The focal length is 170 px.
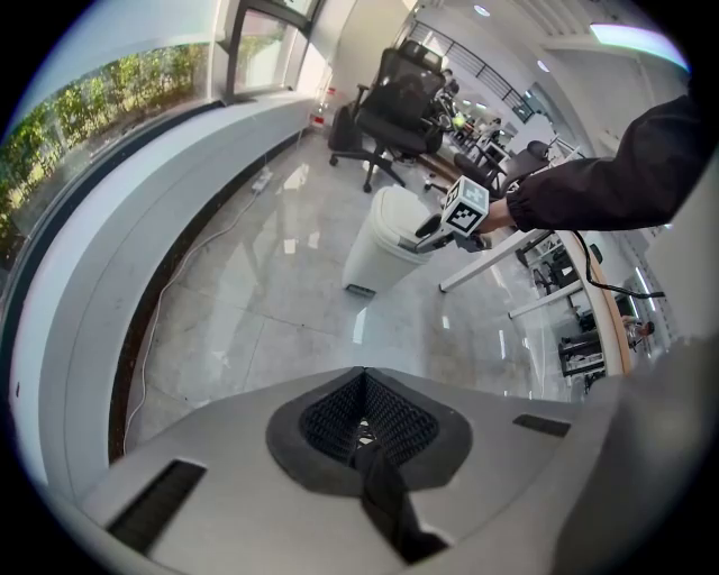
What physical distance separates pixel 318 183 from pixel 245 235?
594 millimetres

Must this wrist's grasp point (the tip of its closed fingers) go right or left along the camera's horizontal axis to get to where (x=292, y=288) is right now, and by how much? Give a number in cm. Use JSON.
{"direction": "left", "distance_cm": 28.5}

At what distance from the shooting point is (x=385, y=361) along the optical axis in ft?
2.230

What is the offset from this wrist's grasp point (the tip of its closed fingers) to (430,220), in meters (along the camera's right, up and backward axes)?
(0.173, 0.223, -0.294)

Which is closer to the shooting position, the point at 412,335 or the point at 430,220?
the point at 430,220

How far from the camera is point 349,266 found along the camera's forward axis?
658mm

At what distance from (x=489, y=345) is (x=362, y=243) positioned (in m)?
1.111

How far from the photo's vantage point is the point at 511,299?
1.353m

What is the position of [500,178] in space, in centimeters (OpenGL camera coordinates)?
(129.6, 100.9, -115.0)

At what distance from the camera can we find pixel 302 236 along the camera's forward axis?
781mm

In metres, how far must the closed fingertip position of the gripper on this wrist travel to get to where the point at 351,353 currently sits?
0.576

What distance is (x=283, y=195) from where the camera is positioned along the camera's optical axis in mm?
843

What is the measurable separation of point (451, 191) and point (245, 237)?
0.796 meters

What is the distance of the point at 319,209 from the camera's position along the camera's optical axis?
0.895 meters

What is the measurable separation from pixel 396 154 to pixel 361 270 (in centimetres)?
183.0

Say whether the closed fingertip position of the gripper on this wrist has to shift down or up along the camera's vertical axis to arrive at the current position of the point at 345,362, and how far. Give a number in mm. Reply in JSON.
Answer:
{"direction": "down", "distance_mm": 240}

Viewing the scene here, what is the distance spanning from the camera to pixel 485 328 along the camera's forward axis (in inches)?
39.90

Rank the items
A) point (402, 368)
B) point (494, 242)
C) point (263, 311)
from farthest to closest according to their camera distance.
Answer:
point (494, 242) → point (402, 368) → point (263, 311)

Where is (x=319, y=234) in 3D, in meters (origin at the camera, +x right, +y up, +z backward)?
(-0.206, 0.264, -0.822)

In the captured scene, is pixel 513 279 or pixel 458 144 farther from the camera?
pixel 458 144

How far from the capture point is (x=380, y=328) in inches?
28.87

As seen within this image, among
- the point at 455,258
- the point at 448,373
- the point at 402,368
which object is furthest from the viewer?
the point at 455,258

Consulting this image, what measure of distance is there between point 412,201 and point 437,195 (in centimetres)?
143.2

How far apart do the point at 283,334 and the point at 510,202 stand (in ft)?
2.428

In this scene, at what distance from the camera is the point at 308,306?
2.163 feet

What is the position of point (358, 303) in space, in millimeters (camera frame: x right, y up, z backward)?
(-8, -77, -745)

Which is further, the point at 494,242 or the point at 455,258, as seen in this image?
the point at 494,242
